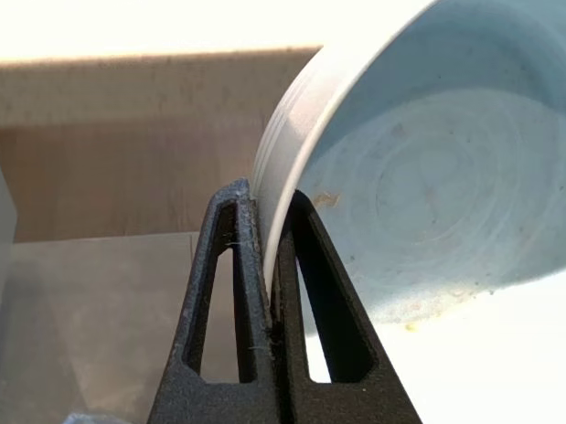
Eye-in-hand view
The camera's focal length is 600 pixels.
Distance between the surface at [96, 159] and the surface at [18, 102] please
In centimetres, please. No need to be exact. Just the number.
119
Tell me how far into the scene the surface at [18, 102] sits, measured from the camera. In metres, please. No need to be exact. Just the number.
0.29
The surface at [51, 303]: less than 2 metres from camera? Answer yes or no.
Yes.
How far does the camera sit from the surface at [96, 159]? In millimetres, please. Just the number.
1427
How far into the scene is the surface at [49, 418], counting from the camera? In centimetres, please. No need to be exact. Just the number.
98
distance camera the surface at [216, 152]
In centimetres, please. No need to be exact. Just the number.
148
